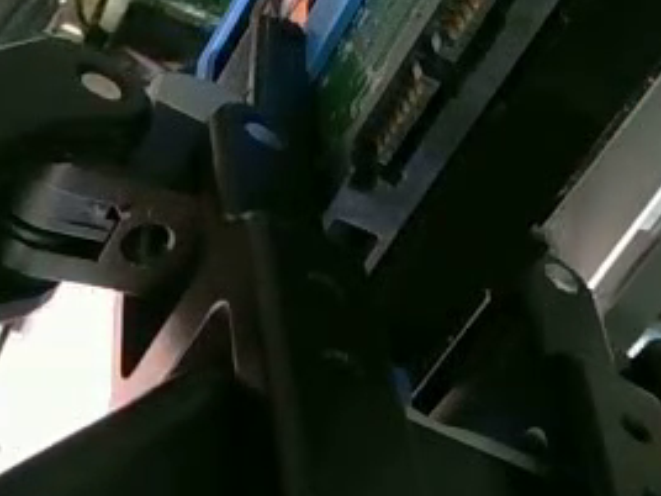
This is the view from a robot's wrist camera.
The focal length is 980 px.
Input: Is the spot at pixel <344, 418> more in the foreground than the spot at pixel <38, 230>?
Output: yes
Input: I want the one farther from the camera, the spot at pixel <533, 329> or the spot at pixel <141, 423>.
Output: the spot at pixel <533, 329>
Input: What is the distance between the camera and the spot at pixel <205, 361>?
Output: 0.095 m
Input: Range to the spot at pixel <654, 8>?
Output: 0.107 m
Input: the depth at the spot at pixel <627, 472>?
Output: 0.090 m
Input: How far is the spot at pixel <38, 230> located from the spot at pixel <344, 418>?
Output: 0.043 m
Input: If I drew a straight line from the spot at pixel <654, 8> to the spot at pixel <141, 423>, how long would it be?
Output: 0.070 m
